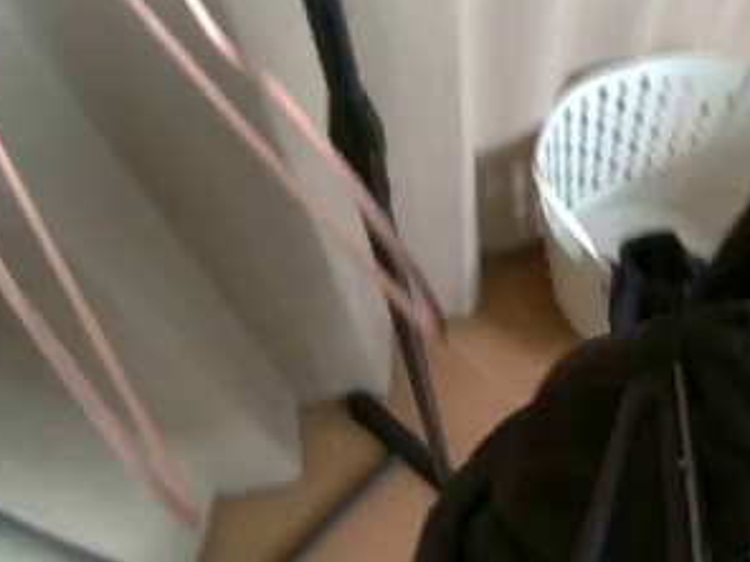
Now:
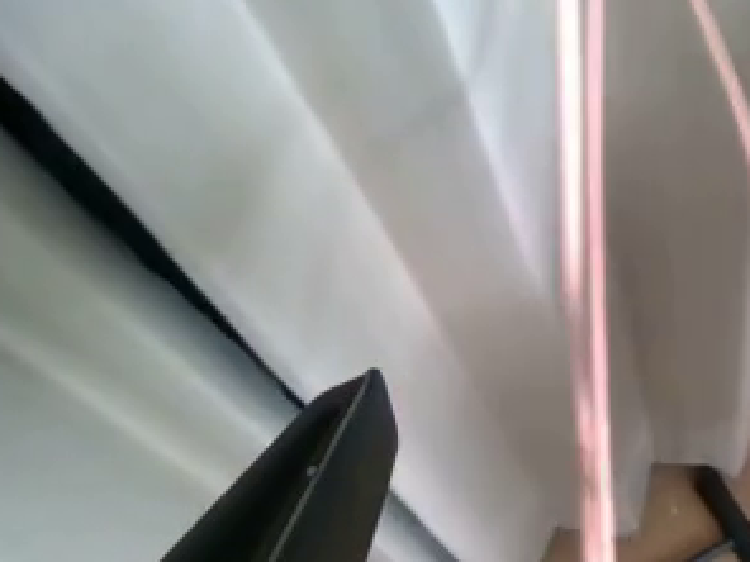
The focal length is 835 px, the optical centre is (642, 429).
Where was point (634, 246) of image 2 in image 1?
[162, 171]
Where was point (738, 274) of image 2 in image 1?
[284, 180]
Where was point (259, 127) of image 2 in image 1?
out of view
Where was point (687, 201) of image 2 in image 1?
[194, 110]
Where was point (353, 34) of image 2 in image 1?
out of view
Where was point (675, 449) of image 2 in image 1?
[313, 381]
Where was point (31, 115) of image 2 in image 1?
out of view
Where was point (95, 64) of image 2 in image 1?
out of view
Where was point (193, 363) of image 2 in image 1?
out of view
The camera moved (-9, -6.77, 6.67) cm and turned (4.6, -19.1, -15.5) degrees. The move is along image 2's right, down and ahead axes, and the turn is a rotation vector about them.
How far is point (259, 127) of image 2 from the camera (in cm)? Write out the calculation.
Same point in image 1: out of view, so can't triangulate
Depth ~ 45.9 cm
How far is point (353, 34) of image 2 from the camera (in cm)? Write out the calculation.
Same point in image 1: out of view, so can't triangulate
Depth ~ 43.9 cm
